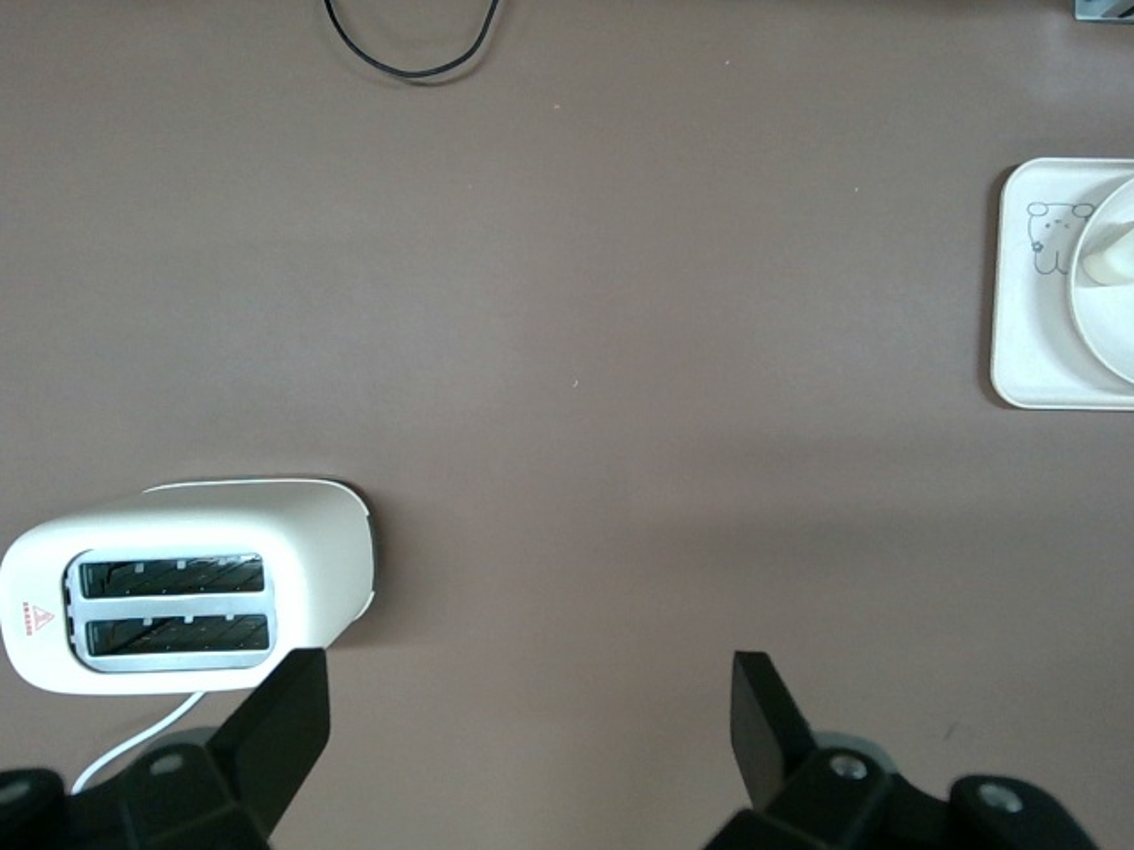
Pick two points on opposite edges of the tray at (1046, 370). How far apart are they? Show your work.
Physical span ≈ 22.0 cm
Edges: (1062, 160), (1062, 408)
Apparent span = 408 − 160 = 248 px
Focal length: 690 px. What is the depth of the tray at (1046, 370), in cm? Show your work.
Depth = focal length × physical span ÷ apparent span = 690 × 22.0 ÷ 248 = 61.2 cm
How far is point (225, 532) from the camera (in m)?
0.476
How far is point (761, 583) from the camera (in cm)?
63.3
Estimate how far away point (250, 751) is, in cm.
11.8
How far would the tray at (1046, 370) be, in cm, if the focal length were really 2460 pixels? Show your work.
Depth = focal length × physical span ÷ apparent span = 2460 × 22.0 ÷ 248 = 218.2 cm
